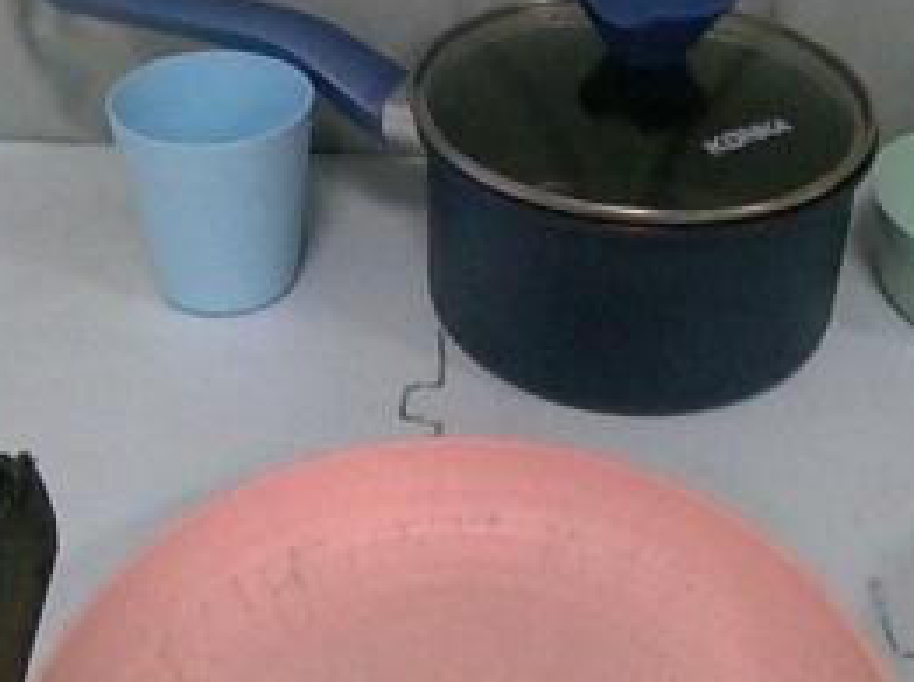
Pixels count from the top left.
Which side should I shove the light blue cup from, left or right, so it slides out of the frame across the closer side edge?
[A] left [B] right
B
If you swept your gaze across the photo from one side edge to the other, which edge, right or left, should you start from to reach the light blue cup as early as possible?
[A] left [B] right
A
